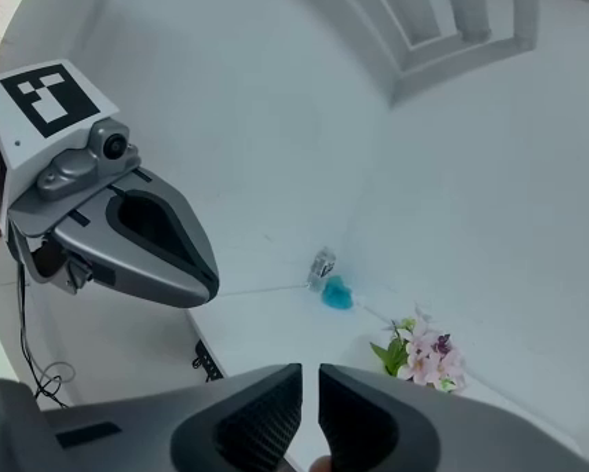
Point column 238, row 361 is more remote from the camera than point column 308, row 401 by six centimetres.
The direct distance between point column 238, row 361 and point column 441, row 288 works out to sixty-six centimetres.
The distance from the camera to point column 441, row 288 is fifty-nine centimetres.
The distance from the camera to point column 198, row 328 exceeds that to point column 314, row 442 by nineteen centimetres.
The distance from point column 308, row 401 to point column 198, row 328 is twenty-eight centimetres.
